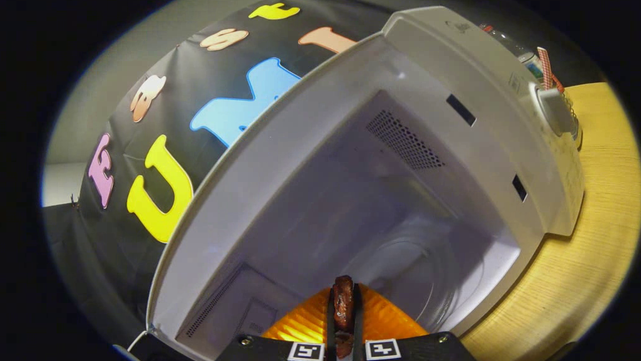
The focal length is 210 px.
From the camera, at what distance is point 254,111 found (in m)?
0.530

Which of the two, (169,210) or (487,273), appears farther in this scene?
(169,210)

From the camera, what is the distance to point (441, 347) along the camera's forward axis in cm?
4.0

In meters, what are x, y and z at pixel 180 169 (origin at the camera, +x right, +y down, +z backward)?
(-0.414, -0.051, -0.504)

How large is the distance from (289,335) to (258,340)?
0.058ft

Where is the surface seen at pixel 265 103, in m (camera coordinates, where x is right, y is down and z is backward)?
(-0.158, -0.254, -0.534)

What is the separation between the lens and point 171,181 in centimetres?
49.7

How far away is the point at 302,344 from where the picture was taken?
0.178 ft

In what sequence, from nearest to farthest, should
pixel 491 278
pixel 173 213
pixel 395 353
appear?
pixel 395 353 < pixel 491 278 < pixel 173 213

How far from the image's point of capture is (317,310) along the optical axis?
9.1 cm

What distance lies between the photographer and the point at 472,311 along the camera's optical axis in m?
0.096

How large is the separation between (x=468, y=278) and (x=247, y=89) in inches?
27.06

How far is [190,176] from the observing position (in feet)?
1.649

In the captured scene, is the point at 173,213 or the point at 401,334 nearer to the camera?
the point at 401,334

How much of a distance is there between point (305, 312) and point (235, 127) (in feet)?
1.812

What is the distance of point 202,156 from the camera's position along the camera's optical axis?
20.14 inches

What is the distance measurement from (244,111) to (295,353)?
604 mm

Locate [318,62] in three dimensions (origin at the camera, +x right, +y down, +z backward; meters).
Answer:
(-0.019, -0.433, -0.551)

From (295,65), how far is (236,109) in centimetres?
23.7

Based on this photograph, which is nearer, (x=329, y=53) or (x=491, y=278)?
(x=491, y=278)

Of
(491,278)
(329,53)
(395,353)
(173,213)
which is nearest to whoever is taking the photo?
(395,353)

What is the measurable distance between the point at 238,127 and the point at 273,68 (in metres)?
0.246

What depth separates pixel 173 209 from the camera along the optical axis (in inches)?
19.10
